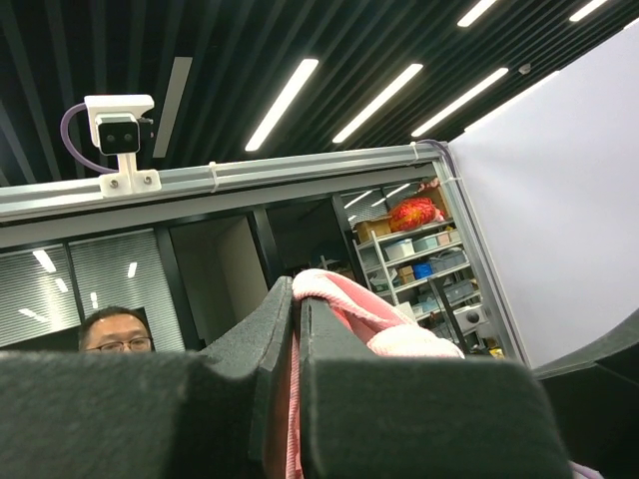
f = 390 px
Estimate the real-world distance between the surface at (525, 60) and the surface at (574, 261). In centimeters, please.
~337.5 centimeters
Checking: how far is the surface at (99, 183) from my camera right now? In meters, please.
0.484 meters.
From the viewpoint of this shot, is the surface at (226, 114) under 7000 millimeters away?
yes
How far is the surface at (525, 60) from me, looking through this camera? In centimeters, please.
329.2 centimeters, roughly.
